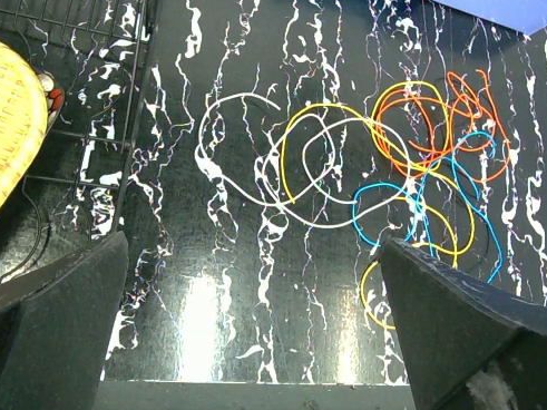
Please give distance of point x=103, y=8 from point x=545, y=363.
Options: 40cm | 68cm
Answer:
40cm
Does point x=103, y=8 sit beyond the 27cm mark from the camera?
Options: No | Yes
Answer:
Yes
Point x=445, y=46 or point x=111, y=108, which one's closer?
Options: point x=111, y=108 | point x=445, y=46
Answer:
point x=111, y=108
